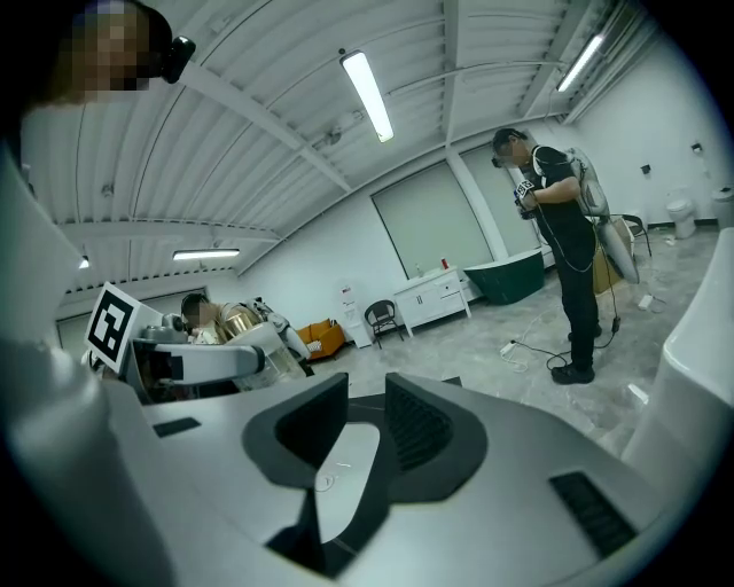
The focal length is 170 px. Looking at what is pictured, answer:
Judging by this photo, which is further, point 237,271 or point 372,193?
point 237,271

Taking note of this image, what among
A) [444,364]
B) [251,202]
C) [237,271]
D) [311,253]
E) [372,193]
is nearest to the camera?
[444,364]

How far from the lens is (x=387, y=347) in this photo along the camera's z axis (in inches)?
107.22

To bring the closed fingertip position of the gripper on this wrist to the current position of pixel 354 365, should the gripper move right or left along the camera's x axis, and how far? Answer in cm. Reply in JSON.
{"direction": "left", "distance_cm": 19.4}

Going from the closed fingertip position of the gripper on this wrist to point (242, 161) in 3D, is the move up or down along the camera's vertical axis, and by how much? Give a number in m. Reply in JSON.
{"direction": "up", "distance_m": 1.580}

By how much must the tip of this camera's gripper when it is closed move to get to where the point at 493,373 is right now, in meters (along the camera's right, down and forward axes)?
(1.056, 0.643, 1.068)

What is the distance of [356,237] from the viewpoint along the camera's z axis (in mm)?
3330

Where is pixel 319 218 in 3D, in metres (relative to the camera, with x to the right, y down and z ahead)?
(-1.030, -1.521, 3.462)

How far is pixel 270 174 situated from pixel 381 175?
2.03 m

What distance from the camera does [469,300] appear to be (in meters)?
2.84

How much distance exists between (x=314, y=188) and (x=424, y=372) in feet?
10.64

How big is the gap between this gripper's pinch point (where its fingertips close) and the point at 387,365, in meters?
2.30

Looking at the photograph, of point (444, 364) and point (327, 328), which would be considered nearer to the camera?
point (444, 364)

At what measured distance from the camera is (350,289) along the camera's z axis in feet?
10.35

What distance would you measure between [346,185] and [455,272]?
2.30 metres

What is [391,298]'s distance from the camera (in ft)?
10.86

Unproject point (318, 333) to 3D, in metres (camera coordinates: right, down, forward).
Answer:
(-1.076, 0.943, 3.621)

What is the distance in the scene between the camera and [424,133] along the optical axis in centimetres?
224.1

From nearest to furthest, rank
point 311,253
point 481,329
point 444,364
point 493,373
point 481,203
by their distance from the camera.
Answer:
point 493,373
point 444,364
point 481,329
point 481,203
point 311,253

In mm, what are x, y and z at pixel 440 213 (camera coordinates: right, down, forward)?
(1345, -1398, 2898)

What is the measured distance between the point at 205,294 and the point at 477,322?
5378 millimetres

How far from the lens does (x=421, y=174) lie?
2864 mm

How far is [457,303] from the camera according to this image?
7.993 feet

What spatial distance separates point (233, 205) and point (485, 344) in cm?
386.6

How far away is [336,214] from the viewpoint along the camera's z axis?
3.36m

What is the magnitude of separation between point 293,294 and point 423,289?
2958mm
